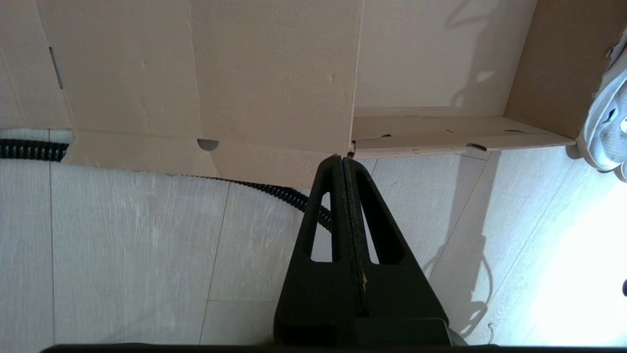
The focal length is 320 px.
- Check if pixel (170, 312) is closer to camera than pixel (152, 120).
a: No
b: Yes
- a
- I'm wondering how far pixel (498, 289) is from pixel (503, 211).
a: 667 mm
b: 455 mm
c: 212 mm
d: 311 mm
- c
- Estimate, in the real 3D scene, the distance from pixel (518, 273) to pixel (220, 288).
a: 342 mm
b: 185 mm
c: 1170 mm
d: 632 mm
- d
